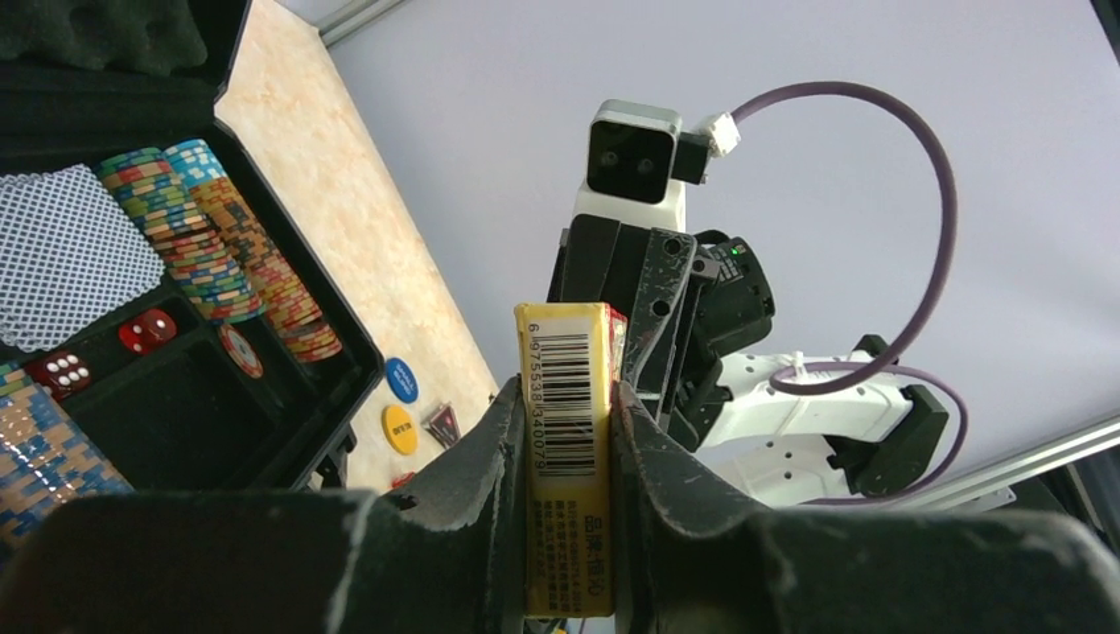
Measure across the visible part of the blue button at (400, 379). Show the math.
Actual size ~ 4.7 cm
Edge pixels: (392, 358), (410, 402)
Size in pixels = sqrt((410 - 392)**2 + (402 - 358)**2) = 48 px
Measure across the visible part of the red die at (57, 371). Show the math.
Actual size ~ 1.8 cm
Edge pixels: (50, 355), (68, 393)
Size in pixels = sqrt((68 - 50)**2 + (393 - 355)**2) = 42 px
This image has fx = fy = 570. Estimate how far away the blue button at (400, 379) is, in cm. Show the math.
Distance = focal length * actual size / size in pixels = 570 * 4.7 / 48 = 55.8 cm
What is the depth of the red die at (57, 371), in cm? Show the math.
Distance = focal length * actual size / size in pixels = 570 * 1.8 / 42 = 24.4 cm
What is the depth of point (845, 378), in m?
0.44
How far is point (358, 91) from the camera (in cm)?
86.6
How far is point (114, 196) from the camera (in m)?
0.31
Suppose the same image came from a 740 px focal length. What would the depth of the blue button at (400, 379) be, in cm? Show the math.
Distance = focal length * actual size / size in pixels = 740 * 4.7 / 48 = 72.5 cm
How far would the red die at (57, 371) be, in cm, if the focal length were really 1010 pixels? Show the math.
Distance = focal length * actual size / size in pixels = 1010 * 1.8 / 42 = 43.3 cm
